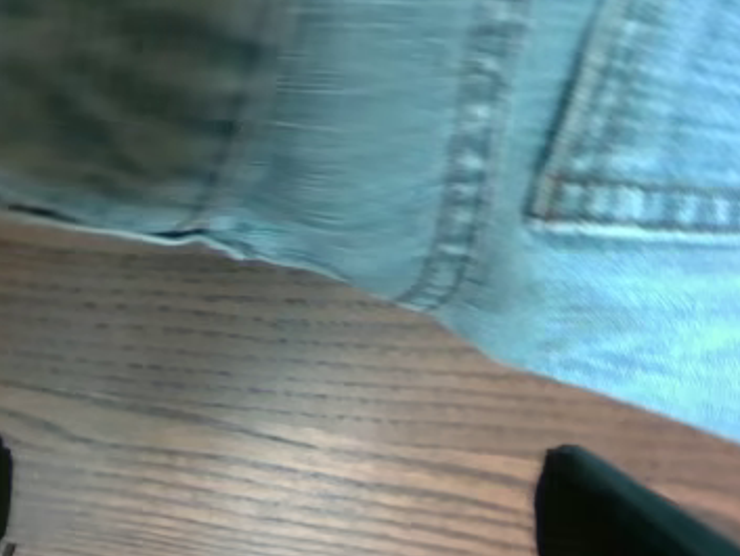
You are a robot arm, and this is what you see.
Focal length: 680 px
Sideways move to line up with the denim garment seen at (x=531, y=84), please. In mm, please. Right by 59 mm.
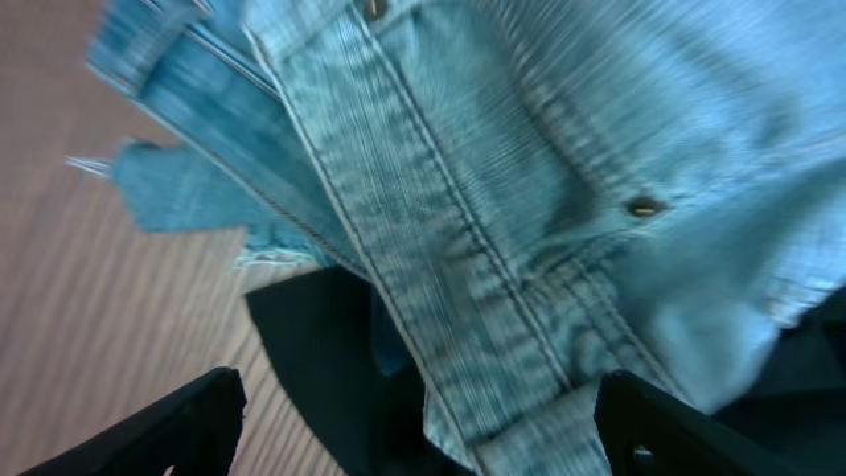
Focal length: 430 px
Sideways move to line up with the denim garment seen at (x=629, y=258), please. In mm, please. Right by 68 mm.
